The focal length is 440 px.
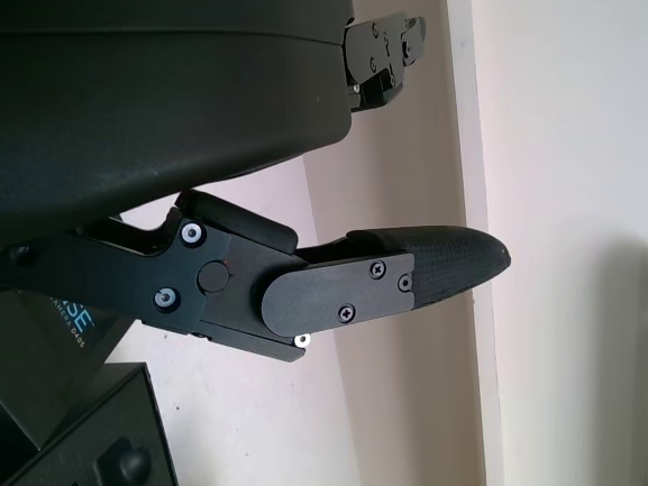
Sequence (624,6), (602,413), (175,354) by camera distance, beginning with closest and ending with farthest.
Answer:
(175,354), (624,6), (602,413)

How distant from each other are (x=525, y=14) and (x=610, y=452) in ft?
1.666

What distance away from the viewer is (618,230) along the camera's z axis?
44.7 centimetres

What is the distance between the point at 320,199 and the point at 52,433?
369 millimetres

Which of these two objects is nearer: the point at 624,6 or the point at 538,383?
the point at 624,6

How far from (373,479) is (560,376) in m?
0.298

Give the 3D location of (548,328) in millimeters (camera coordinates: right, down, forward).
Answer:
(249, 95, 496)

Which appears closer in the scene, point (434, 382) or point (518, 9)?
point (518, 9)

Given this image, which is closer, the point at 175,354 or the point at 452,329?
the point at 175,354

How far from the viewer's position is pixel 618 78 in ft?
1.311

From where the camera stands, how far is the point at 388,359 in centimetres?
55.8

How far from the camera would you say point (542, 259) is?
47.0cm

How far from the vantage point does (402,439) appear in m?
0.599

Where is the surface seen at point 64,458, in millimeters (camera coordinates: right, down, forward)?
(-87, 73, 146)

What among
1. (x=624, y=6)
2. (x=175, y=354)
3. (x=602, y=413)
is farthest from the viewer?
(x=602, y=413)

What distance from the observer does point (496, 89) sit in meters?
0.420

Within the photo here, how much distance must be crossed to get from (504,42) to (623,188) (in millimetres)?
184

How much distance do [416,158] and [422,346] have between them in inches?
9.06

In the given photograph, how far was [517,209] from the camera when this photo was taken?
1.493 ft

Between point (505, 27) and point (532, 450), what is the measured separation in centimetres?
49.5

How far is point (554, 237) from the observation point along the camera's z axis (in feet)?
1.509

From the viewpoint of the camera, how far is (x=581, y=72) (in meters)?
0.404

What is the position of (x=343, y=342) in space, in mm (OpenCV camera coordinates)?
(24, 126, 561)
